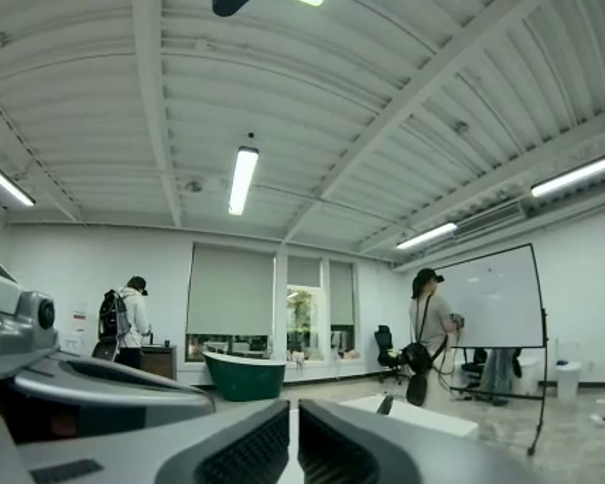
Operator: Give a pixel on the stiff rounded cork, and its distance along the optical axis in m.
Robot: I can't find the stiff rounded cork in this picture.
Operator: Find a green tub. Give the pixel, then the depth in m.
Robot: x=246, y=370, 2.44 meters
Operator: How far does pixel x=355, y=348 sit from pixel x=347, y=290?
Robot: 1.26 meters
